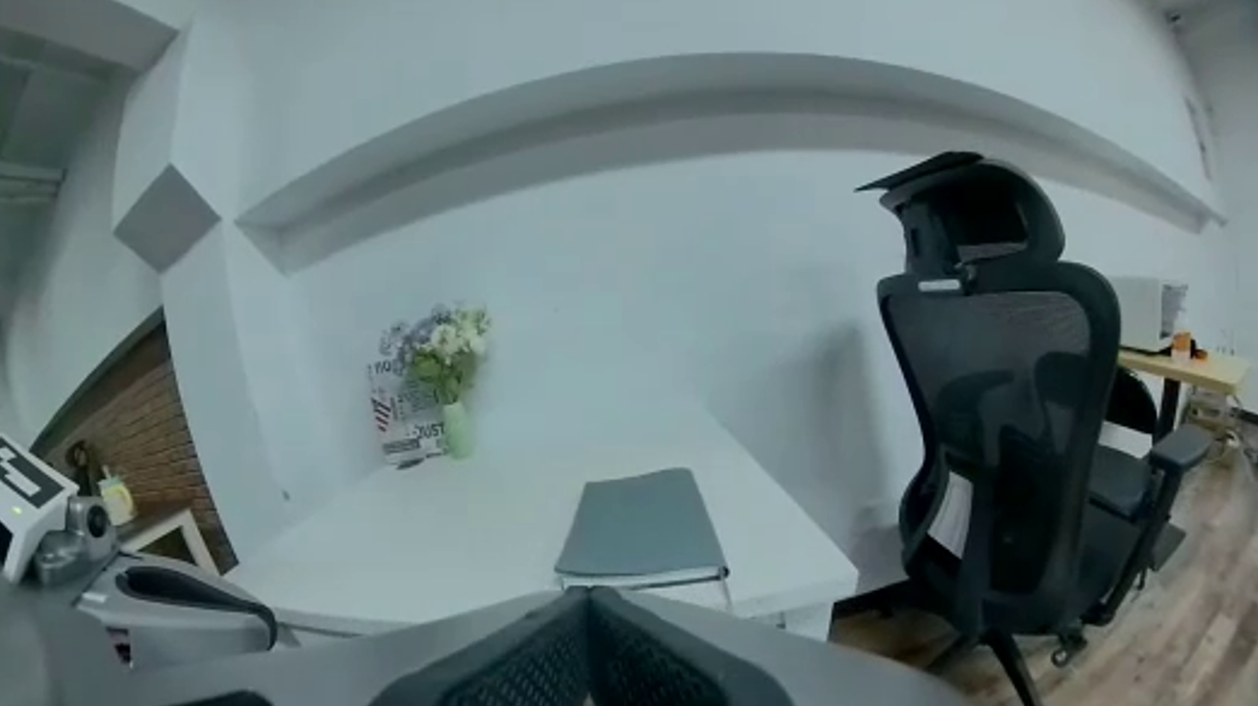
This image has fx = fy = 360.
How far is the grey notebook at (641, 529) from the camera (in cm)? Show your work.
Real size: about 15.7 cm
Edges: (568, 536), (712, 523)
Apparent size = sqrt((712 - 568)^2 + (536 - 523)^2) = 145 px
Depth = focal length * real size / apparent size = 360 * 15.7 / 145 = 39.0 cm
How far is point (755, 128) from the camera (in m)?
0.679
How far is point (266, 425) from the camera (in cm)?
75.7
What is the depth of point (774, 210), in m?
0.720
